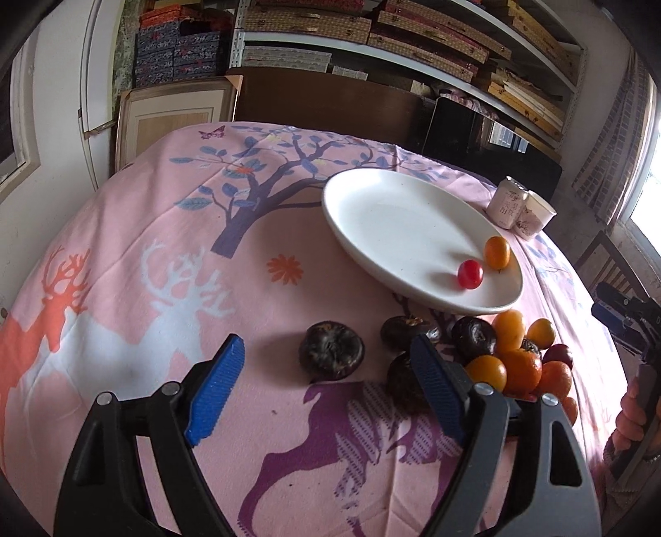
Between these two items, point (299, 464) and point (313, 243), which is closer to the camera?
point (299, 464)

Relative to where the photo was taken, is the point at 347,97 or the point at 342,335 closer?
the point at 342,335

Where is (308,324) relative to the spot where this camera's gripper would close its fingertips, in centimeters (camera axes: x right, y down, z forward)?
(-1.3, 0.4, 5.3)

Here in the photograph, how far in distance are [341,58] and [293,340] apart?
4.043 feet

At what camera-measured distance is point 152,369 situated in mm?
128

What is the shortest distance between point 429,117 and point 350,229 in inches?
41.62

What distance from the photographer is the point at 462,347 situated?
18.0 centimetres

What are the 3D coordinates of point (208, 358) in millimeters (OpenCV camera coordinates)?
(-78, 57, 147)

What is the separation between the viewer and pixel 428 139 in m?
0.957

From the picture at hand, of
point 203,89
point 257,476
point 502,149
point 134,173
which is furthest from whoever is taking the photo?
point 502,149

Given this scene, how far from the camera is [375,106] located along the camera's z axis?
3.065 feet

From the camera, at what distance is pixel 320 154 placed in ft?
1.385

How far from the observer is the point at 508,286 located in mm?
234

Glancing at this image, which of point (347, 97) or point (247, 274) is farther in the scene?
point (347, 97)

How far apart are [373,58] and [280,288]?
121.8 cm

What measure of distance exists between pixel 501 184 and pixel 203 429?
52.0 cm

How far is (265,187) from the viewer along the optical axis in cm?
30.6

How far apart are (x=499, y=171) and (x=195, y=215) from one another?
1363 mm

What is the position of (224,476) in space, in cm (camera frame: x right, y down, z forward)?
(-5.7, 11.3, 9.8)

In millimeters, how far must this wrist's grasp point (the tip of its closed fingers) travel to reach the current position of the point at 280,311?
67

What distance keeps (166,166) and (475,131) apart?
3.956 ft

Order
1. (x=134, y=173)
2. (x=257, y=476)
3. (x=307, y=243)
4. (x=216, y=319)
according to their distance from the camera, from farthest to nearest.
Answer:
(x=134, y=173)
(x=307, y=243)
(x=216, y=319)
(x=257, y=476)

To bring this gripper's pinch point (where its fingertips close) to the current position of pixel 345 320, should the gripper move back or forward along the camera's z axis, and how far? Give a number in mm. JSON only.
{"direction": "forward", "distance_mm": 61}

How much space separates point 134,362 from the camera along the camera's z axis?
4.95 inches

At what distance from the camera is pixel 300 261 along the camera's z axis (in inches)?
8.91

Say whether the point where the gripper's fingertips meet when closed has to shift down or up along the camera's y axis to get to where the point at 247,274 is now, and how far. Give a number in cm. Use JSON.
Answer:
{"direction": "up", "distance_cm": 3.3}

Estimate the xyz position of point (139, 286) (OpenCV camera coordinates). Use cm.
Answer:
(-15.1, 1.2, 16.4)
